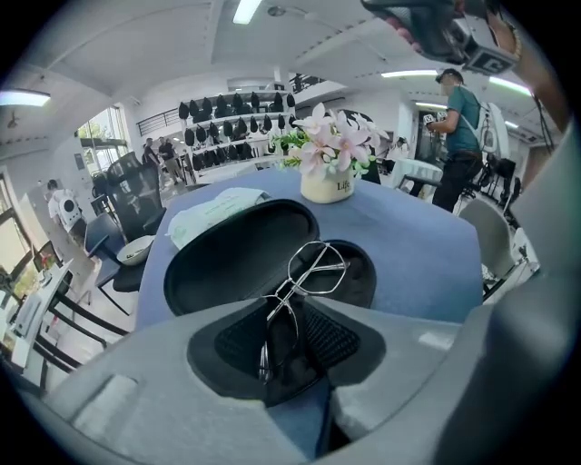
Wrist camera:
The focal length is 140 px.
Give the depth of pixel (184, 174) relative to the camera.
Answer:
approx. 326.4 cm
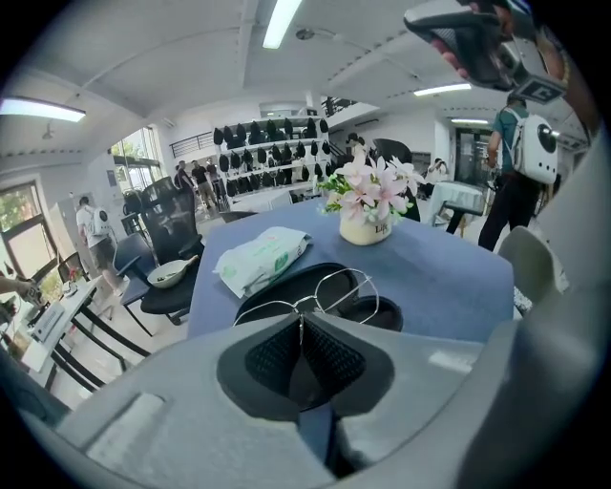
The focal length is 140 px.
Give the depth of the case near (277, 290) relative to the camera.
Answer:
approx. 22.1 cm
